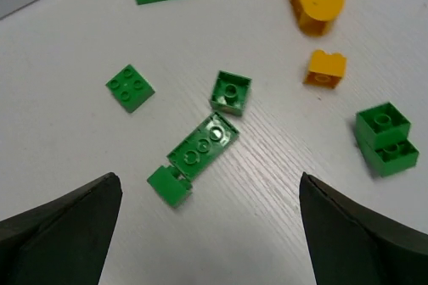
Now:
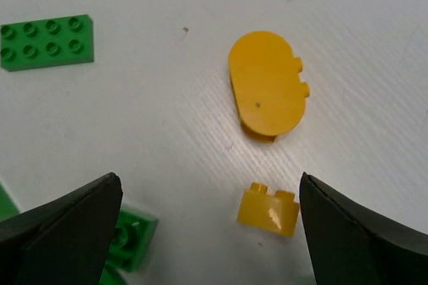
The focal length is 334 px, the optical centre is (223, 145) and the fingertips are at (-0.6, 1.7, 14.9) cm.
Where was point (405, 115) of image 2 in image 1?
[406, 14]
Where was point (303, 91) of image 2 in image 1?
out of view
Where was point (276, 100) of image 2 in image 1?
[325, 0]
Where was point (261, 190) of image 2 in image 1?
[322, 52]
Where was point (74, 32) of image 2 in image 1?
out of view
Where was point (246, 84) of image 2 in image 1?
out of view
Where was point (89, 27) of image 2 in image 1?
out of view
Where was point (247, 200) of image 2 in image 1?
[314, 56]
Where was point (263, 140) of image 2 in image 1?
[315, 35]
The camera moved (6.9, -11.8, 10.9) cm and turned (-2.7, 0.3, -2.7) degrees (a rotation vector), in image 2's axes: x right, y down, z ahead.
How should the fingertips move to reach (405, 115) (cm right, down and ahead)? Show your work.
Same point in image 1: (406, 14)
Lens distortion: small
With the camera's turn undone = (406, 14) rotated by (2.7, -0.3, 2.7) degrees = (414, 5)
Disparity in y = 5 - 115 = -110 px
Pixels from centre = 5 - 145 = -140 px
Depth = (focal length · move down - pixels from centre · move ahead) / disparity = (334 · (-11.8) - (-140) · 10.9) / (-110) = (-3941.2 - (-1526)) / (-110) = -2415.2 / (-110) = 22.0 cm
Right of the camera ≈ 12.2 cm
Down from the camera ≈ -1.9 cm
Offset = (right, down, depth) - fingertips = (12.2, -1.9, 22.0) - (-0.6, 1.7, 14.9) = (12.8, -3.6, 7.1) cm
Between the fingers? no
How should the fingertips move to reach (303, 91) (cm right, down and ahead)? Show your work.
Same point in image 1: out of view, so can't triangulate
Depth by eye ≈ 19.1 cm
Right of the camera = (x - centre x) · depth / focal length = (303 - 223) · 19.1 / 334 = 4.6 cm
Down from the camera = (y - centre y) · depth / focal length = (91 - 145) · 19.1 / 334 = -3.1 cm
Offset = (right, down, depth) - fingertips = (4.6, -3.1, 19.1) - (-0.6, 1.7, 14.9) = (5.2, -4.8, 4.2) cm
Between the fingers? no
